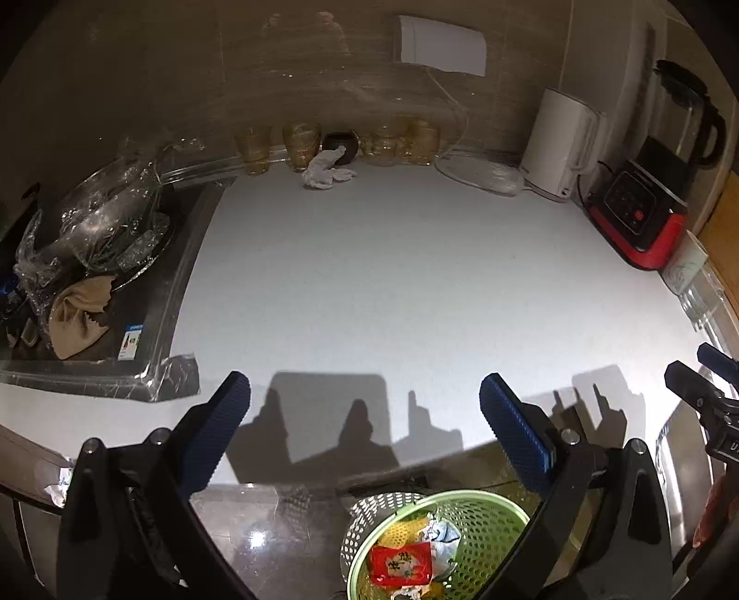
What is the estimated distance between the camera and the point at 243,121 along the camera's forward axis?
0.46 m

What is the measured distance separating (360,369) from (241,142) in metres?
0.47

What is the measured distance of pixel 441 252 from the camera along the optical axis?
14.13 inches

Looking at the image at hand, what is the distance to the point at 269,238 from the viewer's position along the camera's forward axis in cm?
36.5

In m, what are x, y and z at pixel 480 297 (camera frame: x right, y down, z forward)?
(0.134, -0.003, 0.310)

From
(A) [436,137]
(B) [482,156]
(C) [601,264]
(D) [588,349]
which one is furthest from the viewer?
(B) [482,156]

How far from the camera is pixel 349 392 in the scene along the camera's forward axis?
9.18 inches

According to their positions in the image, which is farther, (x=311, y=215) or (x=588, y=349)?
(x=311, y=215)

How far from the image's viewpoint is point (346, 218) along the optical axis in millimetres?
398

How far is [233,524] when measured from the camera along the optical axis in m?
0.15

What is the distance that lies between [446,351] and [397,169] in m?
0.41

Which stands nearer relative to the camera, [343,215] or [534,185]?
[343,215]

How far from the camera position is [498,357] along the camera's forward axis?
0.849 feet

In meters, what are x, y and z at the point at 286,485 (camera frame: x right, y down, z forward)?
(-0.059, 0.141, 0.177)

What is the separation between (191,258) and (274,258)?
0.410 ft

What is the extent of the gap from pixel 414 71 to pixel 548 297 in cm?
50.1

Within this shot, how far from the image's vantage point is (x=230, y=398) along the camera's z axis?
88 mm
